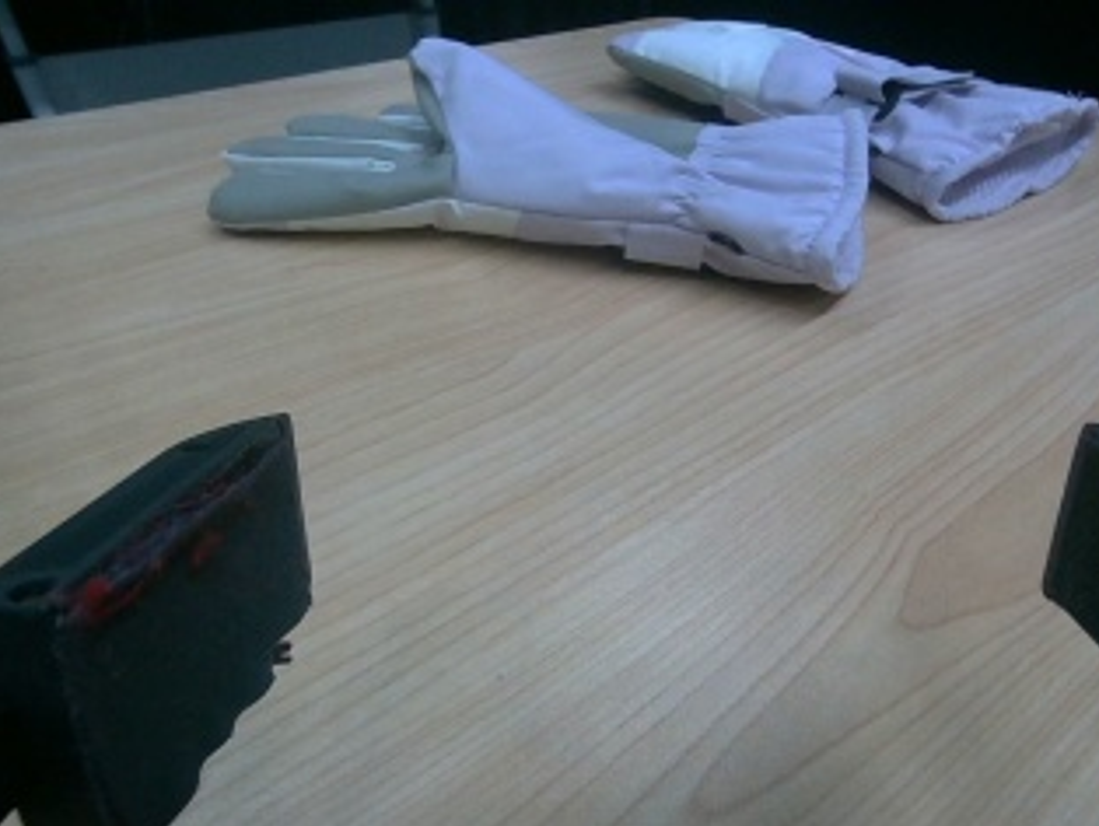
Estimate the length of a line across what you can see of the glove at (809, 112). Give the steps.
Real span ≈ 22.4 cm
Opposite edges: (630, 71), (1066, 171)
Span in pixels = √((1066 - 630)² + (171 - 71)²) = 447 px
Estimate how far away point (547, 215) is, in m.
0.258
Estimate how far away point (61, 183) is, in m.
0.328
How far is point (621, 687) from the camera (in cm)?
14.2
